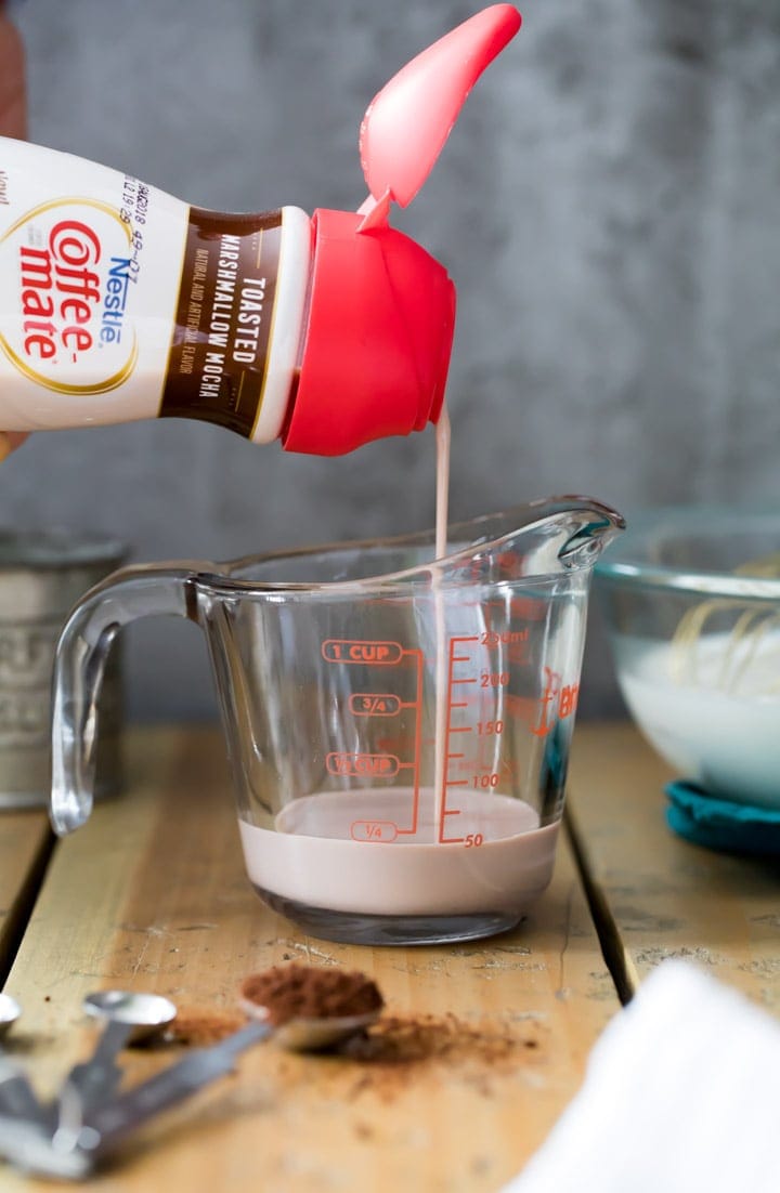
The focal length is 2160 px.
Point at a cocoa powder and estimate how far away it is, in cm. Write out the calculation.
Location: (311, 993)
Edge pixels: (241, 991), (381, 995)
Span in pixels = √((381 - 241)² + (995 - 991)²) = 140 px
Actual span ≈ 3.1 cm
Distance from the camera = focal length · actual span / span in pixels = 2160 · 3.1 / 140 = 47.8 cm
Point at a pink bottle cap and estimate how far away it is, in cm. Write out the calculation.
Location: (382, 265)
Edge pixels: (336, 455), (483, 11)
Span in pixels = √((483 - 336)² + (455 - 11)²) = 468 px
Actual span ≈ 11.0 cm
Distance from the camera = focal length · actual span / span in pixels = 2160 · 11.0 / 468 = 50.8 cm
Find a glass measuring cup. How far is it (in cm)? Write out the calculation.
Location: (376, 712)
Edge pixels: (56, 722), (572, 712)
Span in pixels = √((572 - 56)² + (722 - 712)²) = 516 px
Actual span ≈ 12.5 cm
Distance from the camera = focal length · actual span / span in pixels = 2160 · 12.5 / 516 = 52.3 cm
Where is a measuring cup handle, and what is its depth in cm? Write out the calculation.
Location: (90, 670)
Edge pixels: (51, 823), (144, 565)
Span in pixels = √((144 - 51)² + (823 - 565)²) = 274 px
Actual span ≈ 6.7 cm
Distance from the camera = focal length · actual span / span in pixels = 2160 · 6.7 / 274 = 52.8 cm
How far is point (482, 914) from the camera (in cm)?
52.4
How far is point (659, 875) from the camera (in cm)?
58.5
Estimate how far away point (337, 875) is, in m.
0.51
